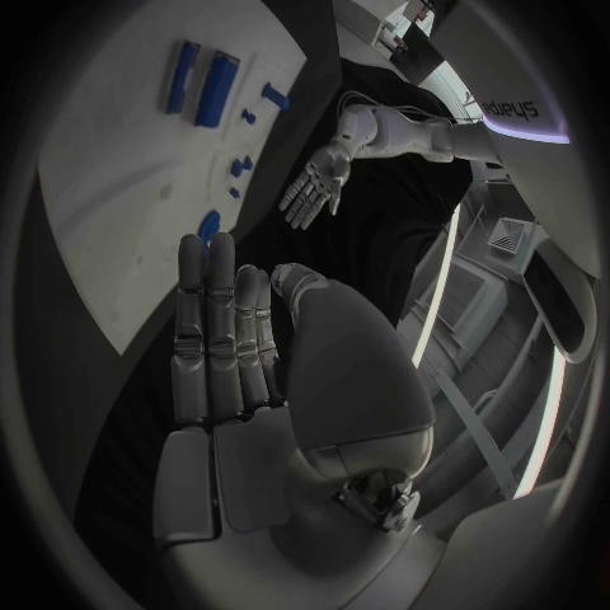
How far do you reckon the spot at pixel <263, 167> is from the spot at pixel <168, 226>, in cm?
22.7 centimetres
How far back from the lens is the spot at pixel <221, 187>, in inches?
7.5 inches
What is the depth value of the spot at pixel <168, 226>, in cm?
12.8 centimetres
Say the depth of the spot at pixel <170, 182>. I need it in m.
0.103 metres
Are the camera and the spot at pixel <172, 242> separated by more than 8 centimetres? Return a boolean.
true
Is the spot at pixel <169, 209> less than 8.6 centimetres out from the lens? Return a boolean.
false
